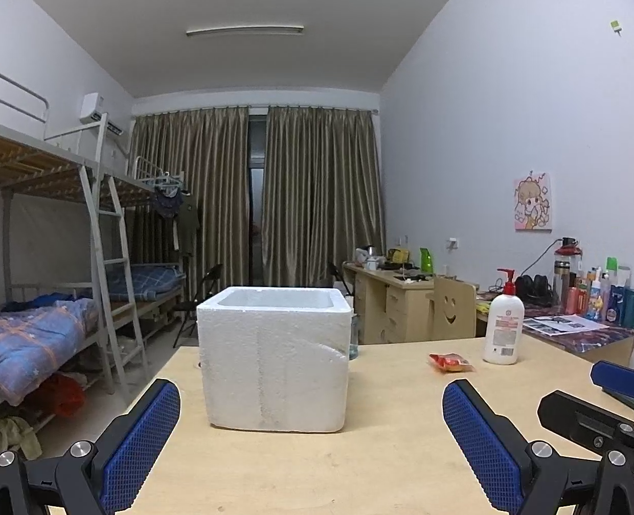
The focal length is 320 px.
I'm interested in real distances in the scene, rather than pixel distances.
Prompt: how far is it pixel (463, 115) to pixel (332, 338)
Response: 2336 millimeters

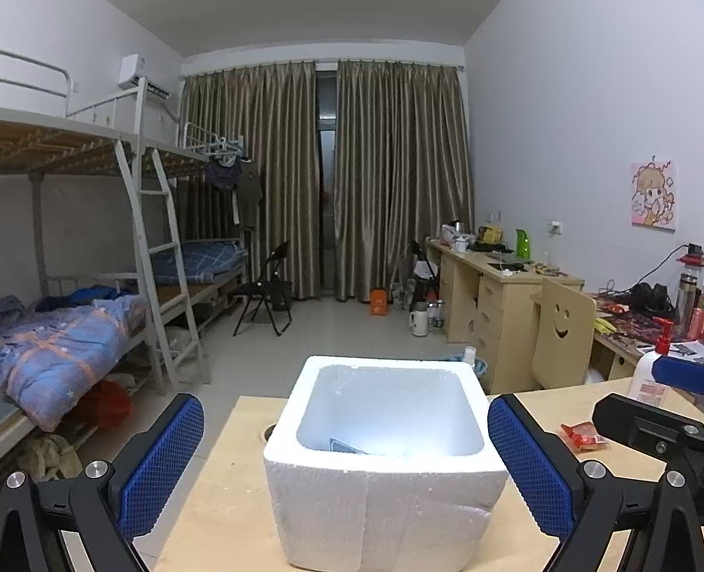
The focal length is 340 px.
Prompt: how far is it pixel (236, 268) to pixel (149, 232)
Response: 1024 millimeters

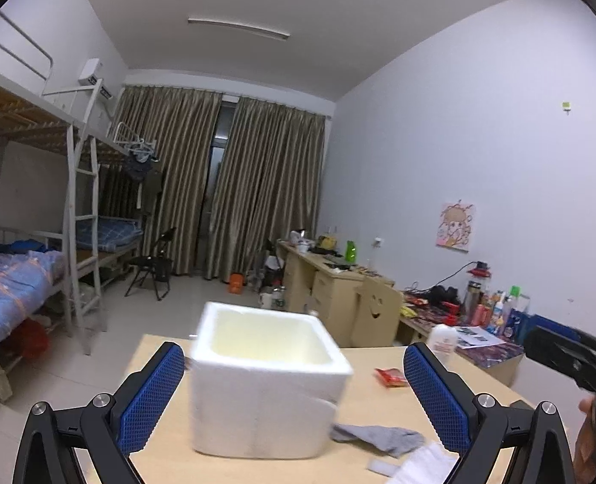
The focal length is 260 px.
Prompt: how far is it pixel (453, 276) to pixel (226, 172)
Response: 3088 millimeters

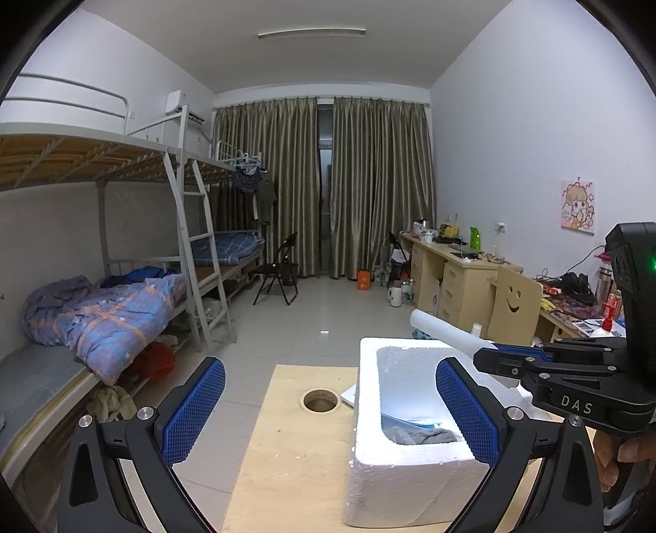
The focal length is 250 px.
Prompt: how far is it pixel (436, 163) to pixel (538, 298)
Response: 3090 millimeters

